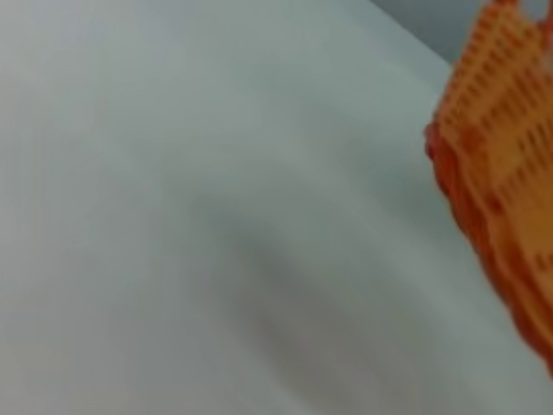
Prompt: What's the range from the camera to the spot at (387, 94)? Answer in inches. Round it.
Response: Depth: 29 in.

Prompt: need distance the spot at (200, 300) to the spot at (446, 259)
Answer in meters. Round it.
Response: Around 0.18 m.

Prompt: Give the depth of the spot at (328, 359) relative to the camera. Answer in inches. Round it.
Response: The camera is 19 in from the spot at (328, 359).

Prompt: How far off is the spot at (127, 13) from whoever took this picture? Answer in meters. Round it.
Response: The camera is 0.63 m from the spot at (127, 13).

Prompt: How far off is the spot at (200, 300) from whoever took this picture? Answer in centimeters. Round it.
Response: 46 cm.

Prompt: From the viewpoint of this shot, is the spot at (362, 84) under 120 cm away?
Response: yes

